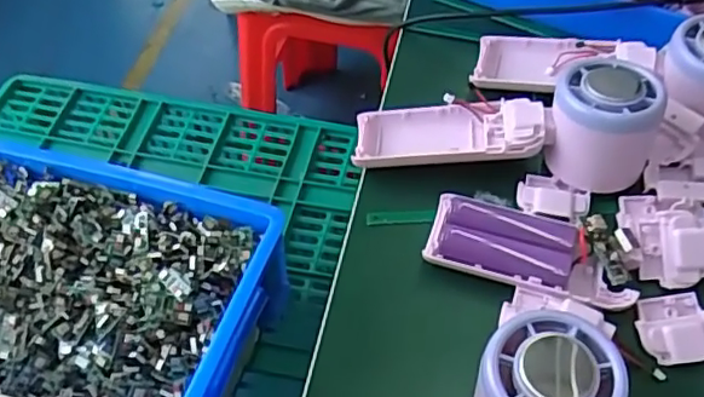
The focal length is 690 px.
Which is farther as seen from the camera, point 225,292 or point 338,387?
point 225,292

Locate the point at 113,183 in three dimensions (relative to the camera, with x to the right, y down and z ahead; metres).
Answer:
(-0.236, -0.015, 0.691)

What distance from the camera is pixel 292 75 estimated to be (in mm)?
1569

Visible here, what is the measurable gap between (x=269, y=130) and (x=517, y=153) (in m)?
0.556

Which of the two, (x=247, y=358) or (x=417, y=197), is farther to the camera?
(x=247, y=358)

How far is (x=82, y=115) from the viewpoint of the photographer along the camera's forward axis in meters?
0.916

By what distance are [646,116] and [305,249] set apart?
1.649 ft

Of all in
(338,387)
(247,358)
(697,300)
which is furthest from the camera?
(247,358)

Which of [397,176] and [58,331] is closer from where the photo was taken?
[397,176]

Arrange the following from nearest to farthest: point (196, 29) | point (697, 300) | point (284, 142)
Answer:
point (697, 300), point (284, 142), point (196, 29)

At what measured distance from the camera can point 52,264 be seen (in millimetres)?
643

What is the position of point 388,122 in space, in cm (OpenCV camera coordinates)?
(2.2, -4.5, 41.3)

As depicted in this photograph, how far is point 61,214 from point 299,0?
0.365 meters

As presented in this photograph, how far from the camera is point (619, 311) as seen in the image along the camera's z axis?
335 millimetres

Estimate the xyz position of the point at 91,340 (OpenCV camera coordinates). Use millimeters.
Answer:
(-230, 126, 618)

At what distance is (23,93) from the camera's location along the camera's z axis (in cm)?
92.7

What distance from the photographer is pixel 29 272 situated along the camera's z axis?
25.46 inches

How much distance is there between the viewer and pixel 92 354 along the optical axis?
0.616m

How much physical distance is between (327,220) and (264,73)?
38.0 centimetres

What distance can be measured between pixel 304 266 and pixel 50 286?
265mm

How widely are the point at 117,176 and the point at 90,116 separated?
26.4 centimetres

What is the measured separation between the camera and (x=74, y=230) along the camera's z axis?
0.674 meters

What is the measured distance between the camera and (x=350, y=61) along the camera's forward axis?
1.487 meters
